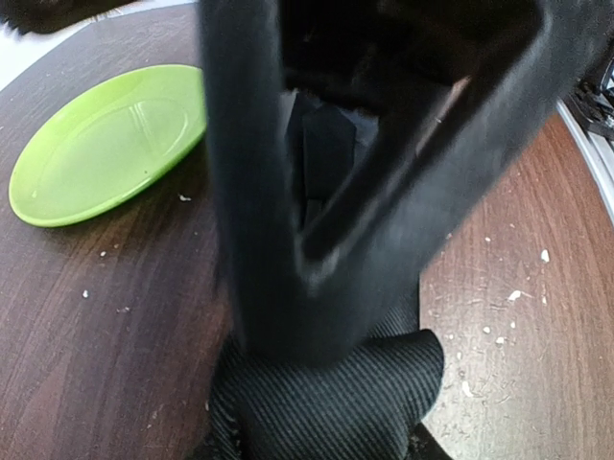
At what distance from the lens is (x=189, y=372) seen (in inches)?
4.10

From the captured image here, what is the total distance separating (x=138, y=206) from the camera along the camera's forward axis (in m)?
0.15

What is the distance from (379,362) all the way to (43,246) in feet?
0.59

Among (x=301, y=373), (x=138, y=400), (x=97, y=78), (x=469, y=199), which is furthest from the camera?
(x=97, y=78)

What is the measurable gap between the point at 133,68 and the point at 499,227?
328 millimetres

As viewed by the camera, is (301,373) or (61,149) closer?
(301,373)

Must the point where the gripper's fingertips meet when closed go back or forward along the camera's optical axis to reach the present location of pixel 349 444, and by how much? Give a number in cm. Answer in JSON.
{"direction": "back", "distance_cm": 3.7}

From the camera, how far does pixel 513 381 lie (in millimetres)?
98

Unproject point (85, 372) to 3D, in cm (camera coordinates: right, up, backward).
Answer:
(-9.3, -5.4, -10.0)

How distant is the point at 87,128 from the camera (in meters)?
0.19

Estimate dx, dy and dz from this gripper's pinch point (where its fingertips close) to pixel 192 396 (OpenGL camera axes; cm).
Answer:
(-4.4, -0.2, -0.6)

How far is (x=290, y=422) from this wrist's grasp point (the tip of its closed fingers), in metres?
0.04

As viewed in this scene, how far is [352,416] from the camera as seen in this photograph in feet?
0.19

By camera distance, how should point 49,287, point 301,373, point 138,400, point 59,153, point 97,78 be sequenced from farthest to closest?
point 97,78 > point 59,153 > point 49,287 > point 138,400 > point 301,373

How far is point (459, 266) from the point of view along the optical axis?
12.7 centimetres

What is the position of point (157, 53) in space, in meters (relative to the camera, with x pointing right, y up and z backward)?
(-0.161, 0.191, -0.266)

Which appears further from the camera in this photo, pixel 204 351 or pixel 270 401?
pixel 204 351

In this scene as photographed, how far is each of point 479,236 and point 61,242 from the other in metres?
0.21

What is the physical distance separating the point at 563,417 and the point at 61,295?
0.22m

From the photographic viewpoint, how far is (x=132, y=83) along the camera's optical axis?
201 millimetres

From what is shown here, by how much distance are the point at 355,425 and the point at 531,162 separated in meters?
0.19

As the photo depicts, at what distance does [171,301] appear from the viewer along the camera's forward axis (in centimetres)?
12.0

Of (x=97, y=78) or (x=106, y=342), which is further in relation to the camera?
(x=97, y=78)

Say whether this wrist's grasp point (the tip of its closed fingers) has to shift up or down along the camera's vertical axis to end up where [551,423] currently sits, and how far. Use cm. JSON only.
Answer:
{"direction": "down", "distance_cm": 1.7}

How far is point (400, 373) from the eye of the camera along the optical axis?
0.06m

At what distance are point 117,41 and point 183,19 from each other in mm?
93

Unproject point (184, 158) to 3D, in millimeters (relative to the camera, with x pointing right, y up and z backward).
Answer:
(-73, 45, -167)
